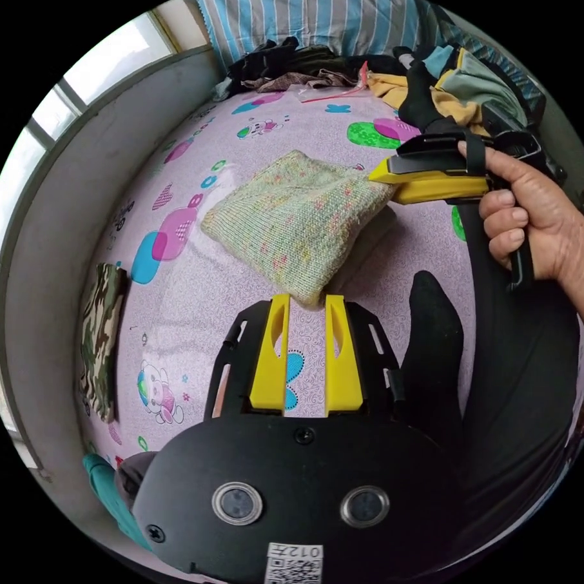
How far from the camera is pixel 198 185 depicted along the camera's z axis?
0.377m

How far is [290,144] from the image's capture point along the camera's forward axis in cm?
34.9

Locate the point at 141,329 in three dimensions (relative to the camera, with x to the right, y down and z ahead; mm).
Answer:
(-322, 77, 305)

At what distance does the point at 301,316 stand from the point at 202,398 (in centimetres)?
20.8

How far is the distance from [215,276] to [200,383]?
0.177 m

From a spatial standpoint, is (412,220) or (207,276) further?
(207,276)

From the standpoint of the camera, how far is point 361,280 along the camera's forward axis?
235 millimetres

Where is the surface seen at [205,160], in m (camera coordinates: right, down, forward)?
(-0.252, -0.379, 0.412)

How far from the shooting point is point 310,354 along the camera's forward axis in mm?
227

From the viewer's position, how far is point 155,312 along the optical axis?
1.001ft

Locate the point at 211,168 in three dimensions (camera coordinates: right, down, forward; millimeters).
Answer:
(-214, -323, 388)

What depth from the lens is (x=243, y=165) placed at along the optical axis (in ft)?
1.174

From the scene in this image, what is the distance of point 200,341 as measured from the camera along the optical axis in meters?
0.267

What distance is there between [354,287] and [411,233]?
13.1 cm

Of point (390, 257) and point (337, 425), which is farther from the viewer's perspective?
point (390, 257)

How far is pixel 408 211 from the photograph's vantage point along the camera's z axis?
24.5cm

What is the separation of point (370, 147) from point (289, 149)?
183 mm

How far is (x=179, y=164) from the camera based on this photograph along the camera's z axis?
1.481ft

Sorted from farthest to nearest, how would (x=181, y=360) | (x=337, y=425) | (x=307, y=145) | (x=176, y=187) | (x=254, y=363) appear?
1. (x=176, y=187)
2. (x=307, y=145)
3. (x=181, y=360)
4. (x=254, y=363)
5. (x=337, y=425)

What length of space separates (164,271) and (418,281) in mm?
434

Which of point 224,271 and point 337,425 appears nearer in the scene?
point 337,425

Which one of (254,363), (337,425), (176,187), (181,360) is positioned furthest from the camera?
(176,187)

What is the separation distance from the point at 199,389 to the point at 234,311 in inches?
5.67
